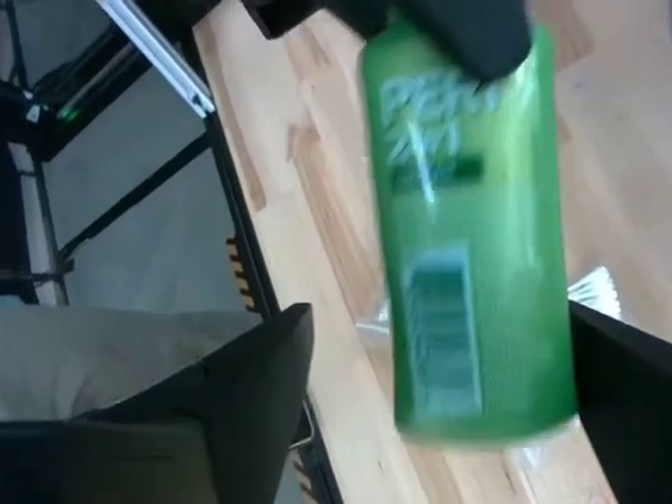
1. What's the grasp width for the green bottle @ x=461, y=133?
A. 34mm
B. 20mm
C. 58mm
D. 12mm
A.
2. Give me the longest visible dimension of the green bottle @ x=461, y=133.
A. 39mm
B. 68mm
B.
